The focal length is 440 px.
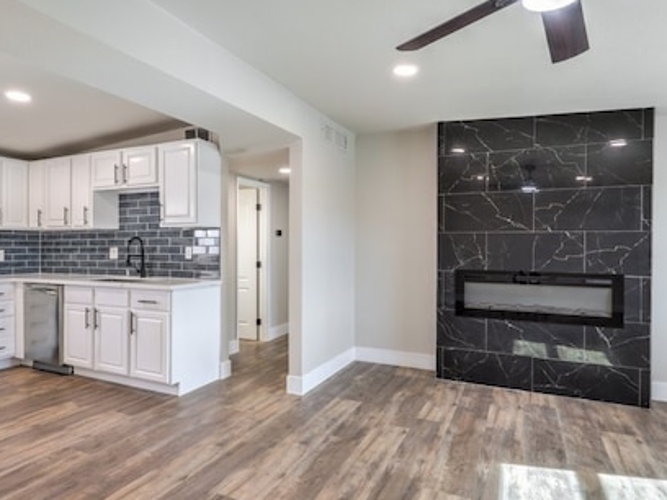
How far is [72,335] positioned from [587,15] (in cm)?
458

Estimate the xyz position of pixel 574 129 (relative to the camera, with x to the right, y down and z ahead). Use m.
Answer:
(2.05, -1.03, 3.90)

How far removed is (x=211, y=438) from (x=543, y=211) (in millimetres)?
3292

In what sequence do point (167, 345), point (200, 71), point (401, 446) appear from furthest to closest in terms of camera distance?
point (167, 345), point (401, 446), point (200, 71)

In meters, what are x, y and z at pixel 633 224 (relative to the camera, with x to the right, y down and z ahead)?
(2.45, -0.21, 3.77)

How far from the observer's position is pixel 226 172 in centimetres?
436

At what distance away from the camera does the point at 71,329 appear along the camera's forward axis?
4031 mm

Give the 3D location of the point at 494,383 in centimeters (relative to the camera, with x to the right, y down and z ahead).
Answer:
(145, 121, 410)

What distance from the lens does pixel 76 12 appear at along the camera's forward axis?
1.71m

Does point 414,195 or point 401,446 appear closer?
point 401,446

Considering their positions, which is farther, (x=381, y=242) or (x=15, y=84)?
(x=381, y=242)

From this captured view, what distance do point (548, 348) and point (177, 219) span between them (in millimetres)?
3485

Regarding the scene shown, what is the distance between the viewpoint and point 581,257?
390 centimetres

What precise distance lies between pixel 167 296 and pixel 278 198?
2.86 metres

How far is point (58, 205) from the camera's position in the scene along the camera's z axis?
4556mm

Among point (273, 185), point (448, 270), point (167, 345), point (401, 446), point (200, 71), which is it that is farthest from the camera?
point (273, 185)

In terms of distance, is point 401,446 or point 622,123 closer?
point 401,446

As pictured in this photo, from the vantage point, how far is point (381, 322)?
4.78 m

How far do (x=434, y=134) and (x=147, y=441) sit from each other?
12.2 feet

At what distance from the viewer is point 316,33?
2.39 m

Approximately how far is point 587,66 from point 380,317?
2.90m

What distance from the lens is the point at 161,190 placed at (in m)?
3.98

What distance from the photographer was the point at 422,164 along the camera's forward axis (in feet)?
15.1
